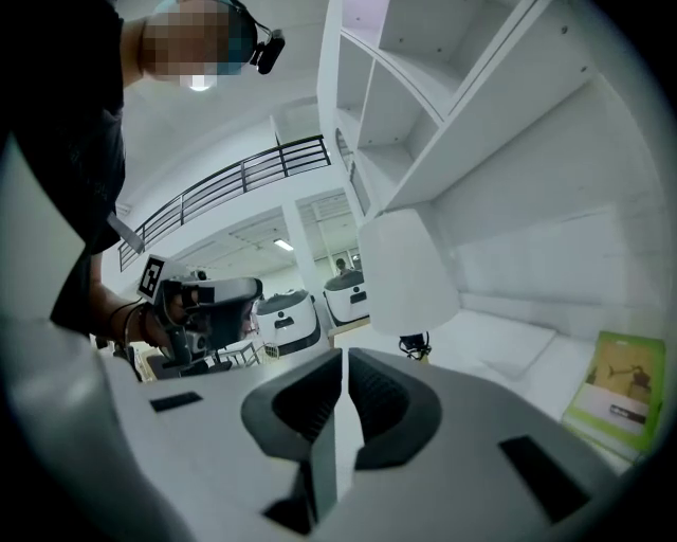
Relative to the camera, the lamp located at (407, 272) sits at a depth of 205 mm.
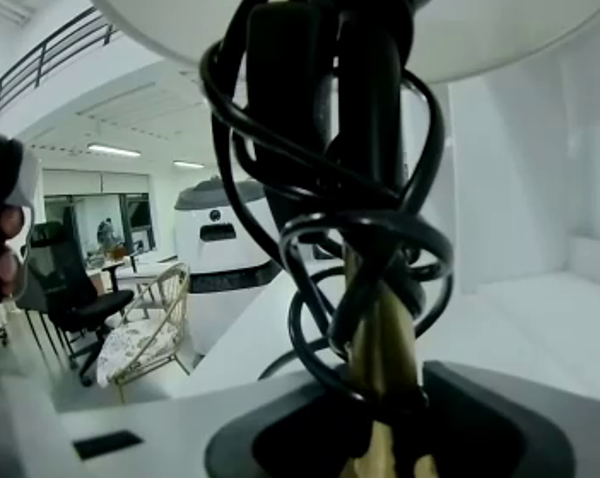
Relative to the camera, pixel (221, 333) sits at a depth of 1249 mm.
